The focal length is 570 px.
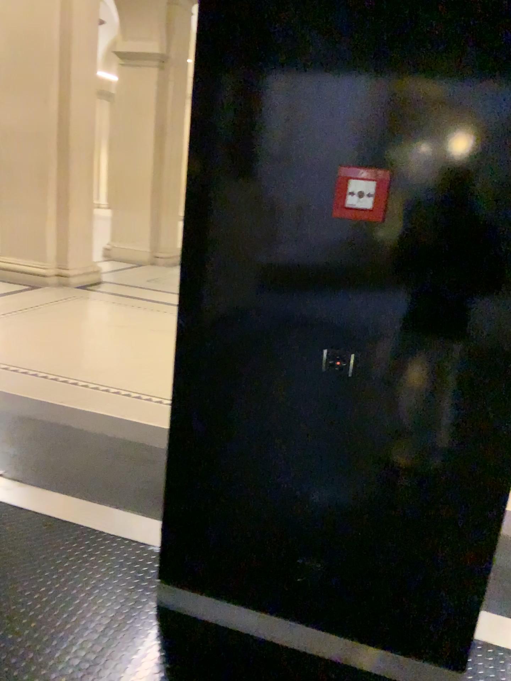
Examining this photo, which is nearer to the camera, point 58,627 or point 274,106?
point 274,106

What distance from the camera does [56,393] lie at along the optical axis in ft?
12.0

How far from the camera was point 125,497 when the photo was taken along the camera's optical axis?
2564 mm

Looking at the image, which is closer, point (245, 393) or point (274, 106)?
point (274, 106)

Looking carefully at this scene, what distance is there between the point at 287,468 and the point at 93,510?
3.62 feet

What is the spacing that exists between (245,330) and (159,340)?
128 inches

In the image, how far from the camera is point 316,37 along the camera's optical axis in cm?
144

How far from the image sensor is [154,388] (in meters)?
3.86

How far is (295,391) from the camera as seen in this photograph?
1682 millimetres

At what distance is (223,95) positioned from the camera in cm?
154

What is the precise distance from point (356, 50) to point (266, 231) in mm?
510

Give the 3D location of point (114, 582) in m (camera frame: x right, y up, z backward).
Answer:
(-0.51, -0.91, -2.06)

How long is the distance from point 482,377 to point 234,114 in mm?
972

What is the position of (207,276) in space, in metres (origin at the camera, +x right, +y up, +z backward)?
(-0.14, 0.17, -1.69)

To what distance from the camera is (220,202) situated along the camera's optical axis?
162cm

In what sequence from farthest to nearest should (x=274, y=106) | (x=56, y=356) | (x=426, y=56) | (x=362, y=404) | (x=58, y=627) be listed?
(x=56, y=356), (x=58, y=627), (x=362, y=404), (x=274, y=106), (x=426, y=56)

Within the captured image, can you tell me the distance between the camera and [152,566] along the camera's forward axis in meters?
2.16

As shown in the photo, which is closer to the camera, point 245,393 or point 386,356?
point 386,356

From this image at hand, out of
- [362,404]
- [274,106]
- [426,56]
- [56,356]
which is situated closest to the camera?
[426,56]

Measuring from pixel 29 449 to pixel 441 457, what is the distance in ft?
7.07

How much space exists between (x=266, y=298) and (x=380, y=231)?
0.37 meters

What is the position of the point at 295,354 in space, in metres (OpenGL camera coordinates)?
(0.12, -0.06, -1.66)

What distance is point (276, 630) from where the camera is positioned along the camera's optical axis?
1877 millimetres
